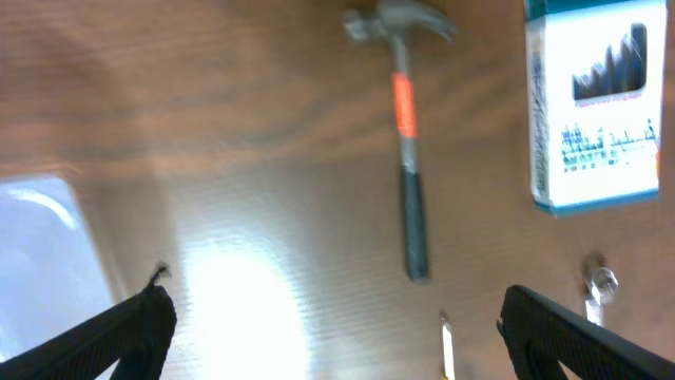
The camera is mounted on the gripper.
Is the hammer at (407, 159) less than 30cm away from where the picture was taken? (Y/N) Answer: Y.
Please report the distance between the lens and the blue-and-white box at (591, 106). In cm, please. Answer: 21.6cm.
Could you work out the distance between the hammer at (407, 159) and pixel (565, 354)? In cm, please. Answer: 16.6cm.
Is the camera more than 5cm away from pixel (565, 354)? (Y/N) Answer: Y.
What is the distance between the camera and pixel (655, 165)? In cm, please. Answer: 22.6cm.
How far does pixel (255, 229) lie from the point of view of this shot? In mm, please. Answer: 238mm.
